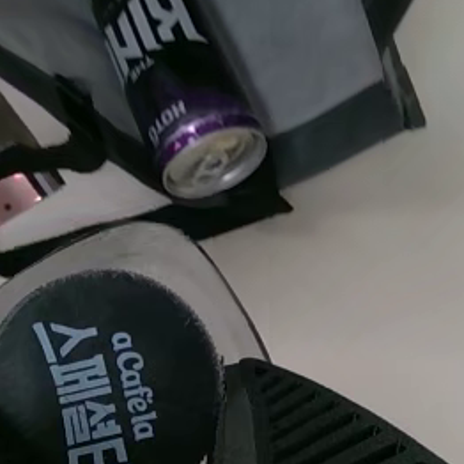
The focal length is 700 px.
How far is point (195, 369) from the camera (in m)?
0.106
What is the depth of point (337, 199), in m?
0.392
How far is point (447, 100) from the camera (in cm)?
40.9
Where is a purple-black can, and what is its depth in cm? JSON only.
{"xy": [204, 137], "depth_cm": 32.0}
